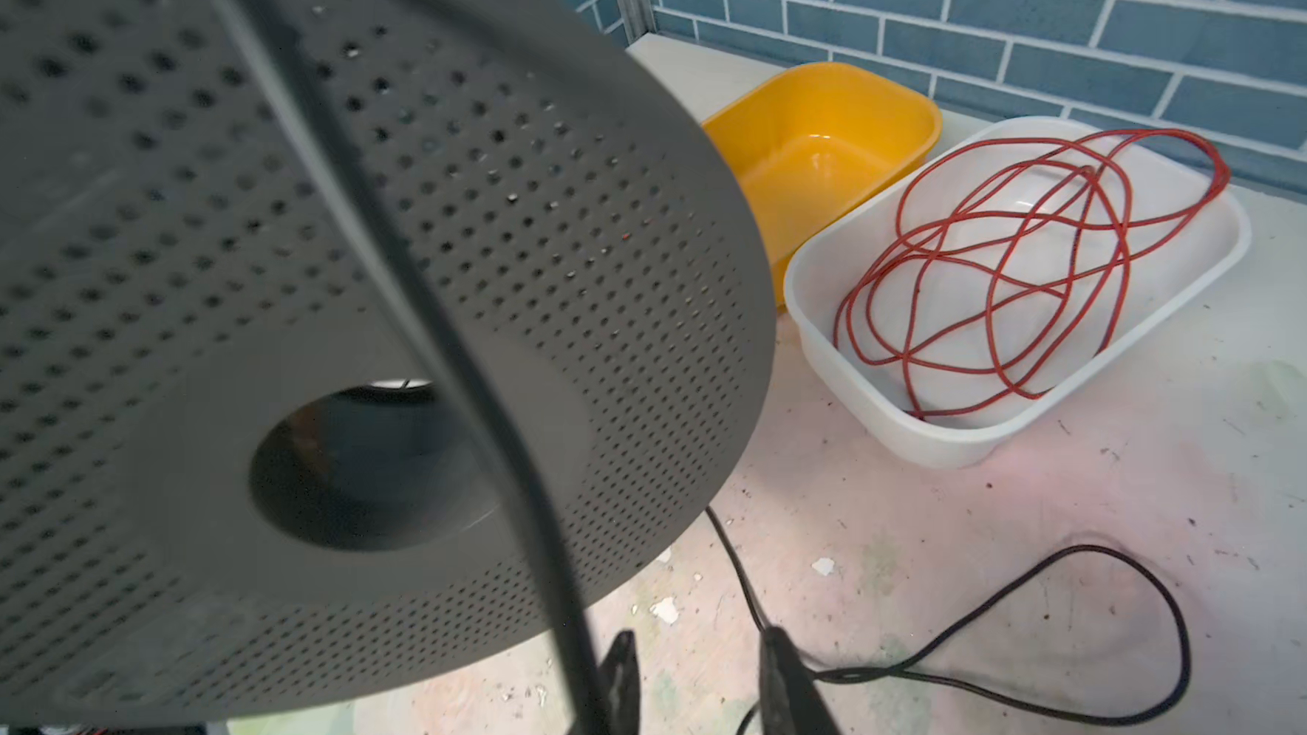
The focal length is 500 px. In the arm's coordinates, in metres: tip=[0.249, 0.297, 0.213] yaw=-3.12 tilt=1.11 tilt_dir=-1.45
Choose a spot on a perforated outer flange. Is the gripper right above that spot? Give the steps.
Perforated outer flange: pixel (173, 301)
Going straight down, the gripper lands at: (766, 721)
Error right in the picture ≈ -0.068 m
Error up in the picture ≈ 0.038 m
Picture right, in the arm's axes = (cos(yaw), sin(yaw)) = (cos(-3.12), sin(-3.12)) = (-1.000, -0.022)
Picture up, in the arm's axes = (-sin(yaw), cos(yaw)) = (0.022, -1.000)
Move = error right * picture right + error up * picture up = -0.068 * (-1.000, -0.022) + 0.038 * (0.022, -1.000) = (0.069, -0.037) m
Target = tip + move = (0.249, 0.297) + (0.069, -0.037) = (0.318, 0.260) m
Length of the move = sqrt(0.069^2 + (-0.037)^2) = 0.078 m
Lined up (within 0.02 m)? 0.078 >= 0.02, so no
